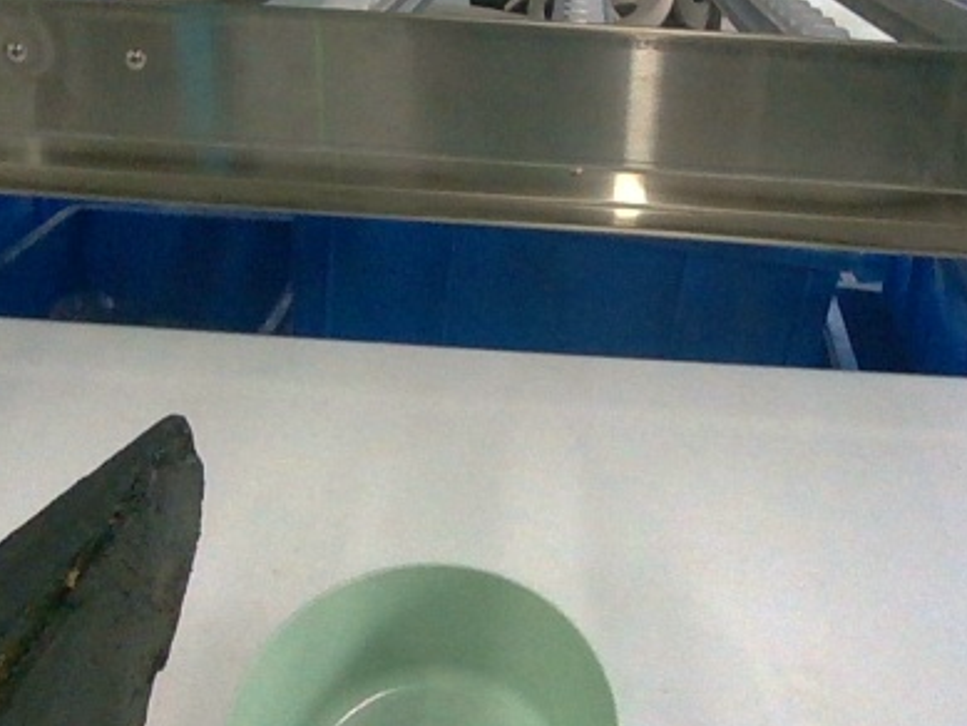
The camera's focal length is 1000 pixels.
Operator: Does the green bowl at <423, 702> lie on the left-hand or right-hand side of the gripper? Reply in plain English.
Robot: The green bowl at <423, 702>? left.
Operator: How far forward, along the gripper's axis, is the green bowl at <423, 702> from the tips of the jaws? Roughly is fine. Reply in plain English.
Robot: Approximately 144 millimetres.
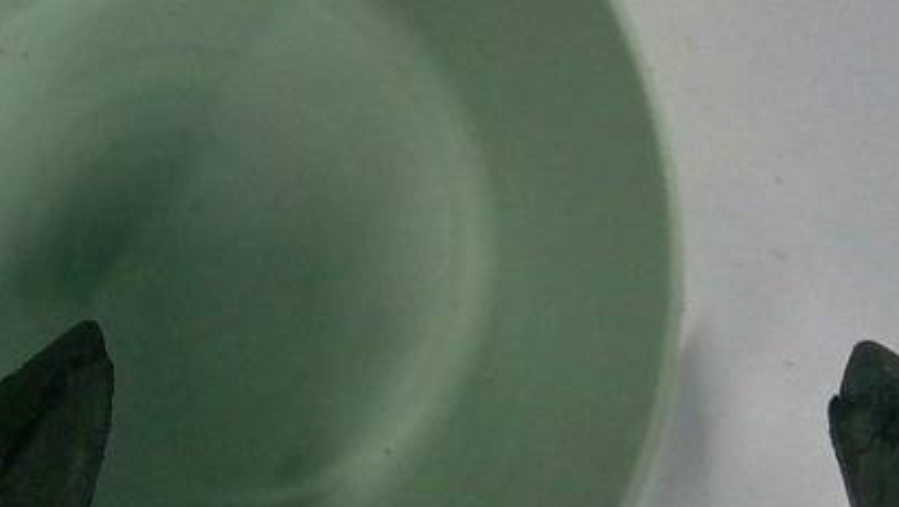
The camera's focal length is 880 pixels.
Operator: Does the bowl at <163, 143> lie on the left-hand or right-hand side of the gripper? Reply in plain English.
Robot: The bowl at <163, 143>? left.
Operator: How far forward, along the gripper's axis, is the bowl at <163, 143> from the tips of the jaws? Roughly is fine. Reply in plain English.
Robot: Approximately 37 millimetres.
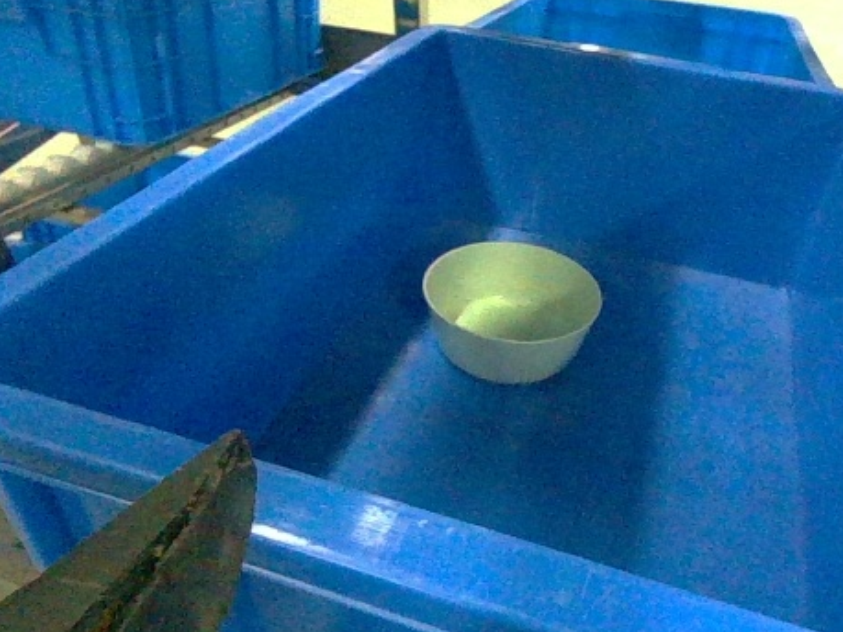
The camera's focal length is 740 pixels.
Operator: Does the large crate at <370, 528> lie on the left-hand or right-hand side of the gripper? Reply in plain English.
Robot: The large crate at <370, 528>? left.
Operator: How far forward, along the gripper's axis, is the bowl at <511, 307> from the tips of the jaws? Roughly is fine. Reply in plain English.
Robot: Approximately 394 millimetres.
